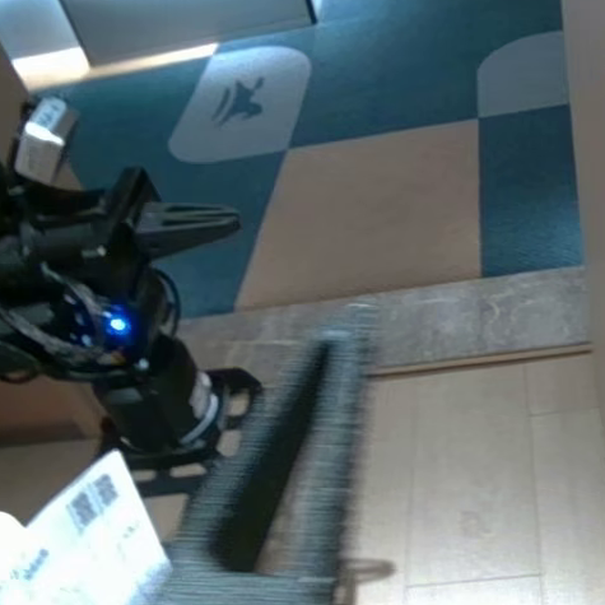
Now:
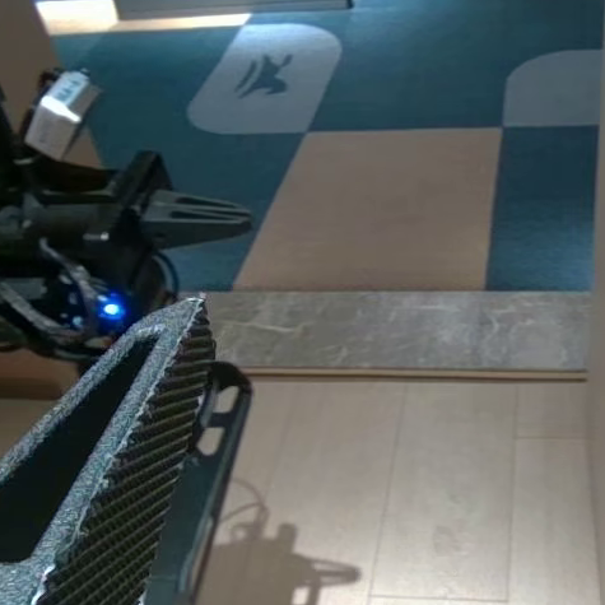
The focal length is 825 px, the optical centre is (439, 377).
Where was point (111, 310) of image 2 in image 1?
[117, 325]
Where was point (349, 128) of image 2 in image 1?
[329, 139]
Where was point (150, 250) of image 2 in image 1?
[147, 260]
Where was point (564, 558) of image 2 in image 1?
[592, 525]
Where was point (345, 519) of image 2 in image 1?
[373, 516]
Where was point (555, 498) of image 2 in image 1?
[576, 468]
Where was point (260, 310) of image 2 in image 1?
[264, 326]
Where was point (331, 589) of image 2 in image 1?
[368, 585]
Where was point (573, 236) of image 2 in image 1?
[561, 213]
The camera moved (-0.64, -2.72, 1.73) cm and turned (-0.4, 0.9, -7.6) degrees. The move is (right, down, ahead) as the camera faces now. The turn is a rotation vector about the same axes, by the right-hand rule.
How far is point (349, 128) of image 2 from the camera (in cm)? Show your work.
Same point in image 1: (329, 139)
Lens distortion: small
With the camera's turn undone = (329, 139) rotated by (0.4, -0.9, 7.6) degrees = (349, 119)
Disparity in y = 119 − 128 = -9 px, too small to triangulate
Estimated depth ≈ 225.7 cm
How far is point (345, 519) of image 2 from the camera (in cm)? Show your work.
Same point in image 1: (373, 516)
Lens distortion: small
With the camera's turn undone = (373, 516) rotated by (0.4, -0.9, 7.6) degrees = (343, 500)
Disparity in y = 500 − 519 = -19 px
Pixels from centre = 500 − 377 = 123 px
Depth = (focal length × move down − pixels from centre × move ahead) ÷ disparity = (825 × (-2.72) − 123 × 1.73) ÷ (-19) = (-2244 − 212.79) ÷ (-19) = -2456.79 ÷ (-19) = 129.3 cm
